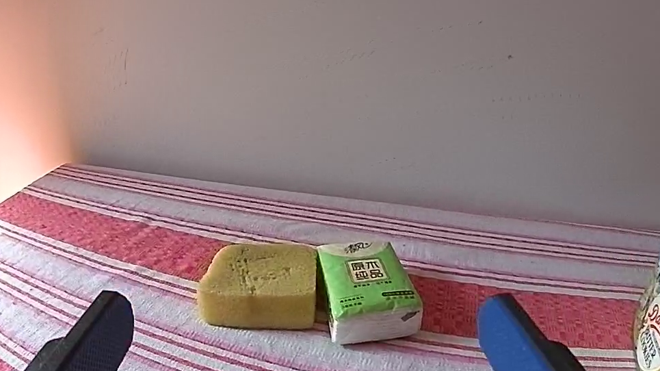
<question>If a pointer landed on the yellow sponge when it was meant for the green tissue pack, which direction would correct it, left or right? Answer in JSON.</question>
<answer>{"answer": "right"}</answer>
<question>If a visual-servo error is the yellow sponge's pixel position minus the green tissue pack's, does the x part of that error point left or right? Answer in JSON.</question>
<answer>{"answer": "left"}</answer>
